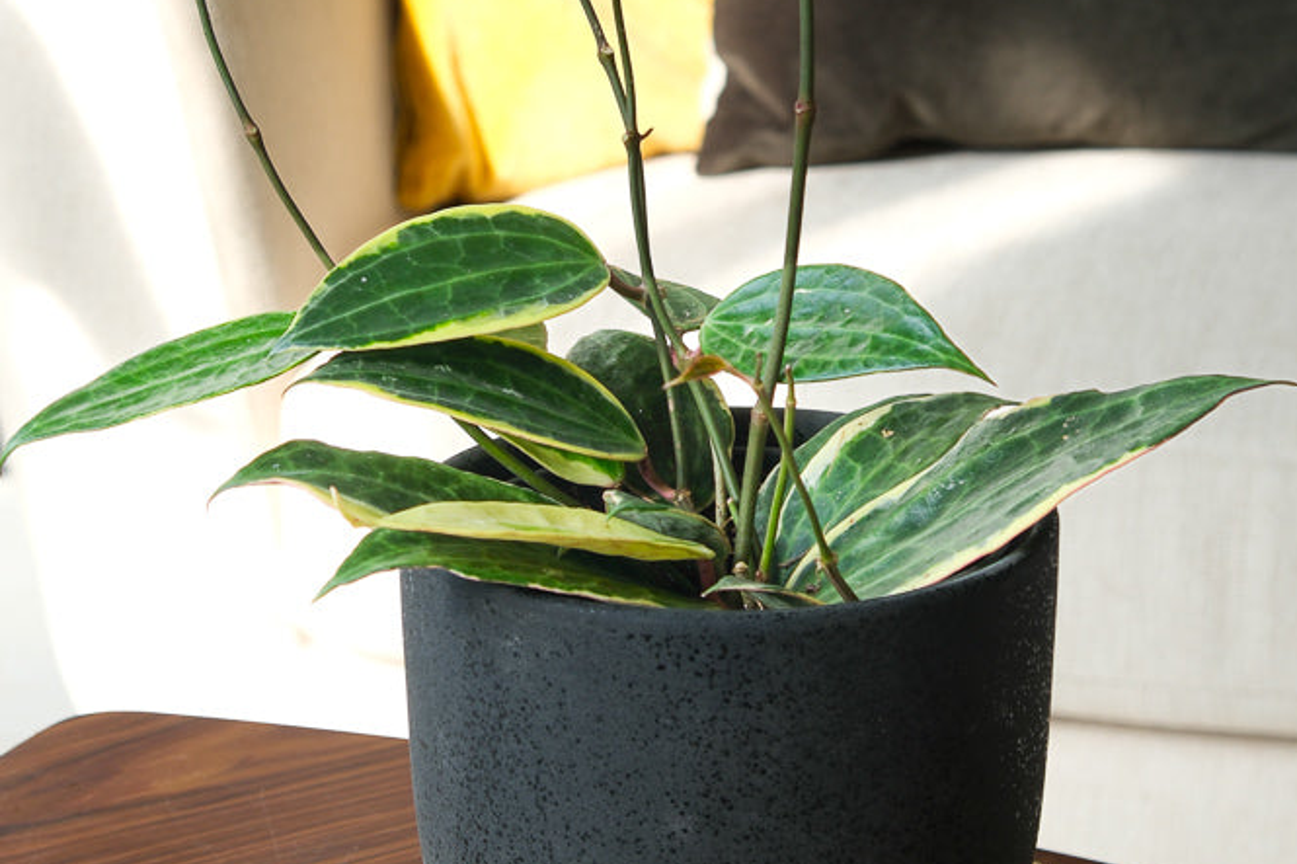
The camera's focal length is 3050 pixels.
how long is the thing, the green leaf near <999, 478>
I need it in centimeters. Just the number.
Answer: 13.2
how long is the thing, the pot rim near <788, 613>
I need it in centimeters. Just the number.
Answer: 15.9
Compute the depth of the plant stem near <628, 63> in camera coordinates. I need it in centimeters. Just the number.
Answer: 76.0
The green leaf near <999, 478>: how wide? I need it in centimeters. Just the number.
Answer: 4.1
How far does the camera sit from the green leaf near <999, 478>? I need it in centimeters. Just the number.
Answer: 77.9
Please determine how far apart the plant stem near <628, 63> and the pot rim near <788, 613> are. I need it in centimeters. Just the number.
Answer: 14.2
